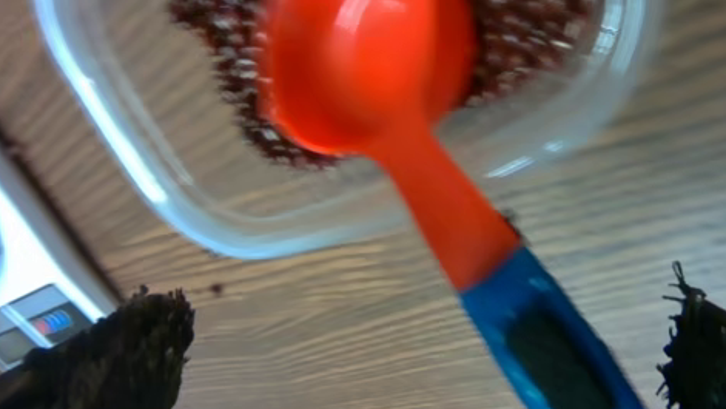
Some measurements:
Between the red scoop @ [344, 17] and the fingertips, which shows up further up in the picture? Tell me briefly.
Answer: In the picture, the red scoop @ [344, 17] appears further up.
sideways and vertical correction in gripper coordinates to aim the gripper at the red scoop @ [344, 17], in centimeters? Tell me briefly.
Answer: Shift 2.6 centimeters to the left and 4.3 centimeters up.
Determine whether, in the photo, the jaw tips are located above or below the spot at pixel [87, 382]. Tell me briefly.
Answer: In the photo, the jaw tips are above the spot at pixel [87, 382].
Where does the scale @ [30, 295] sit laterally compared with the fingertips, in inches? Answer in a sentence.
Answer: The left/right gap between the gripper fingers and the scale @ [30, 295] measures 9.9 inches to the left.
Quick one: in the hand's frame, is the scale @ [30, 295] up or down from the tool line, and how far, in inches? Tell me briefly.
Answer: It's 5.7 inches down.
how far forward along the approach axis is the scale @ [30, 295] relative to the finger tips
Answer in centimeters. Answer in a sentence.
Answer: In the gripper's forward direction, the gap from the tips to the scale @ [30, 295] measures 16.5 centimeters.
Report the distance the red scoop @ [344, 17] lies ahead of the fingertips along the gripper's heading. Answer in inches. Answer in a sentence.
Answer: Along the tool axis, the red scoop @ [344, 17] sits beyond the tool tip by 2.9 inches.
